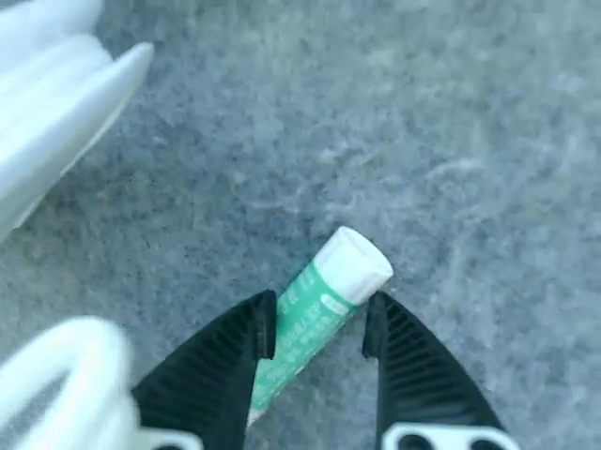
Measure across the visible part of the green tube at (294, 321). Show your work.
Physical size ≈ 1.8 cm
Edge pixels: (277, 305), (322, 347)
Size in the image = √((322 - 277)² + (347 - 305)²) = 62 px
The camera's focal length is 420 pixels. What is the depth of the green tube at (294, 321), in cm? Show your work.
Distance = focal length × physical size / size in the image = 420 × 1.8 / 62 = 12.2 cm
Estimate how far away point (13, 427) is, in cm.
17.8
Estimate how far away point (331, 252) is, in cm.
12.1
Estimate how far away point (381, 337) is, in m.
0.11
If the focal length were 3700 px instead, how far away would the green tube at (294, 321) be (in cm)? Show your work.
Distance = focal length × physical size / size in the image = 3700 × 1.8 / 62 = 107.4 cm
